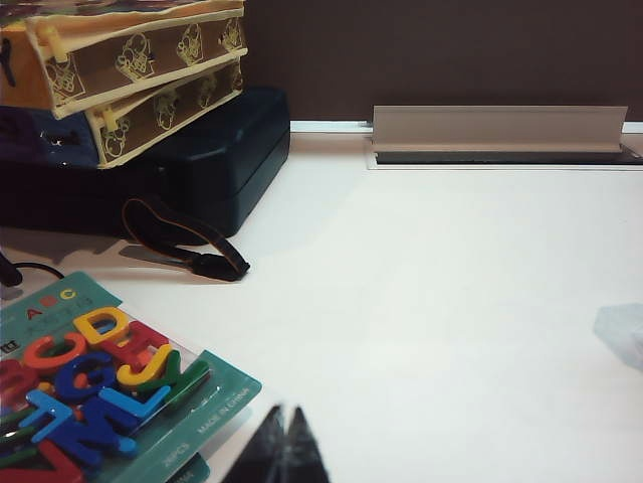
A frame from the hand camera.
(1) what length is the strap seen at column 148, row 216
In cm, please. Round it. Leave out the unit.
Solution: 12
